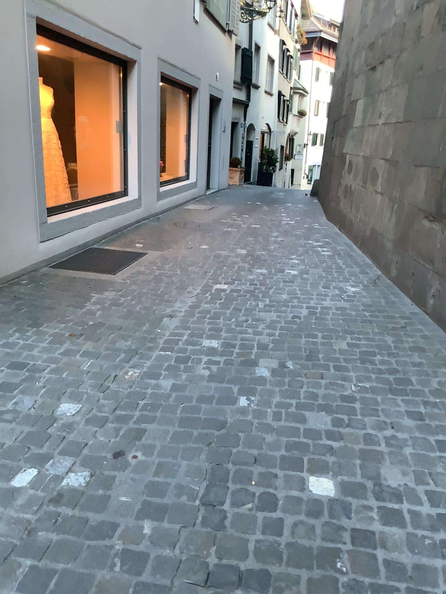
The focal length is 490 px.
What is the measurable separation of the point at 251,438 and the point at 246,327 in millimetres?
1265

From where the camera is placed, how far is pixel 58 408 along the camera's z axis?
7.47 feet

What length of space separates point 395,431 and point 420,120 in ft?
9.62

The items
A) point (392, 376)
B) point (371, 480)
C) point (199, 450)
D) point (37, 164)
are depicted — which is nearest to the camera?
point (371, 480)

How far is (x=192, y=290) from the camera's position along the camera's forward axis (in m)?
4.05

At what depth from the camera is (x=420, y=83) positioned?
13.5 feet

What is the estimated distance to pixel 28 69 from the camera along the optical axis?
12.6 feet

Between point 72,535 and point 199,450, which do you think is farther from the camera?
point 199,450

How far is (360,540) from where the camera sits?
5.14 feet

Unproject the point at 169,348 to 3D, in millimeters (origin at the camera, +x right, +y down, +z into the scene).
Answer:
(-316, 347, 2973)

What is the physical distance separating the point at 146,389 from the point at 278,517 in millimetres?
1054

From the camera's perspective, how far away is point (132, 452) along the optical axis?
2.00m

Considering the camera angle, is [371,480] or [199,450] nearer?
[371,480]

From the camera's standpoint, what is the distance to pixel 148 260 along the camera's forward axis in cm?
495

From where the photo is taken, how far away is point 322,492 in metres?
1.77

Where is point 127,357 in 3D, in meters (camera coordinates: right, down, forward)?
(-0.54, 0.38, 2.83)

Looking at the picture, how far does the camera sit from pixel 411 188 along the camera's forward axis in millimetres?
4160

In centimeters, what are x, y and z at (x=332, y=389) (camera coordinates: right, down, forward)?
(55, 50, 248)

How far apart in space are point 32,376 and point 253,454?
126cm

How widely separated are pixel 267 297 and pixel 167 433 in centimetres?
195

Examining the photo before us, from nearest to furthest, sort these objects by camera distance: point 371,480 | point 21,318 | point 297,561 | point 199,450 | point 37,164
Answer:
point 297,561 → point 371,480 → point 199,450 → point 21,318 → point 37,164

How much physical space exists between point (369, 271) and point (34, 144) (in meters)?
3.18

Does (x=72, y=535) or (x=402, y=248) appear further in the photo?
(x=402, y=248)
